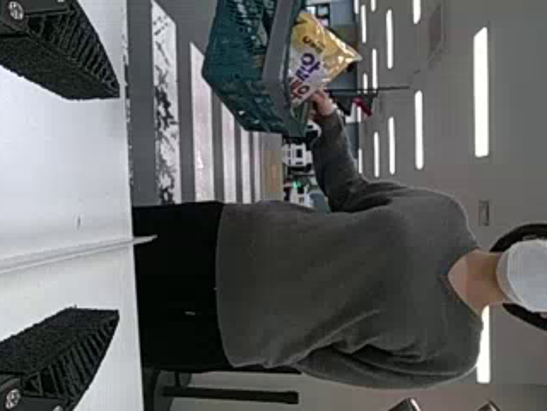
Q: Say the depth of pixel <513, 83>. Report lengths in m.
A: Close to 3.22m.
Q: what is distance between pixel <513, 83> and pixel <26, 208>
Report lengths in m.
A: approx 3.80m
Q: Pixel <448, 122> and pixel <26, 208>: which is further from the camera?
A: Pixel <448, 122> is more distant.
